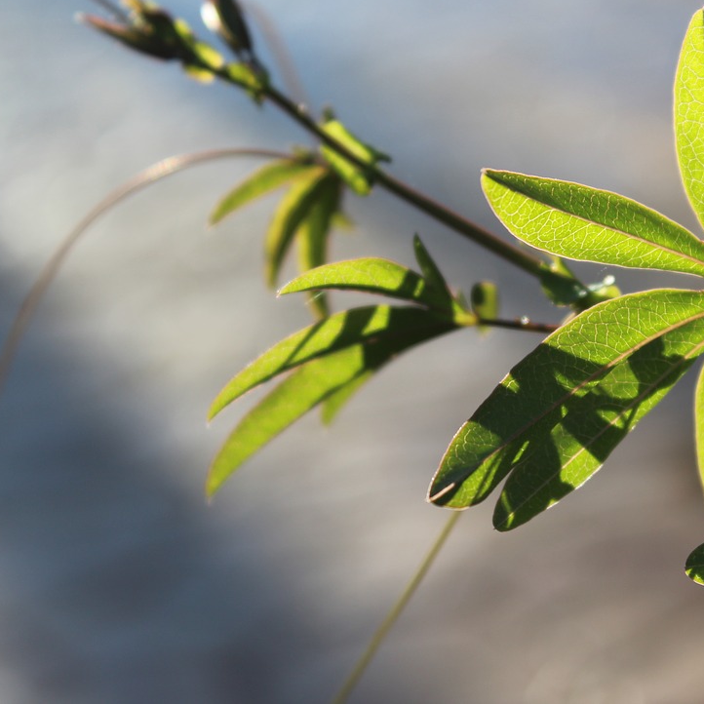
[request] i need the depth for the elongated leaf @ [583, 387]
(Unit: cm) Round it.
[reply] about 22 cm
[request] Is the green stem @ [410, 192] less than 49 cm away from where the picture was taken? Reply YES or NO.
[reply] YES
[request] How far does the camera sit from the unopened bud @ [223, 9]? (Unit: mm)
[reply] about 320 mm
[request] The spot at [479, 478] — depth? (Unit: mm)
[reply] about 215 mm
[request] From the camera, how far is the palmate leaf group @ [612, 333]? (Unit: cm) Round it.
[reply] about 22 cm
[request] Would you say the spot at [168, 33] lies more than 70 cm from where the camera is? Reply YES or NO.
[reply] NO
